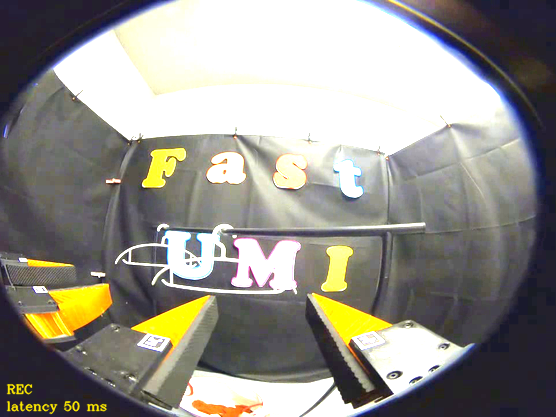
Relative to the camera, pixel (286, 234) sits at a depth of 34.3 cm.
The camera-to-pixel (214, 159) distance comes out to 105.7 cm.
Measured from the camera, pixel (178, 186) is 97.7 cm away.
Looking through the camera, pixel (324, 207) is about 105.3 cm away.
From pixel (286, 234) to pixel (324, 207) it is 75.7 cm.
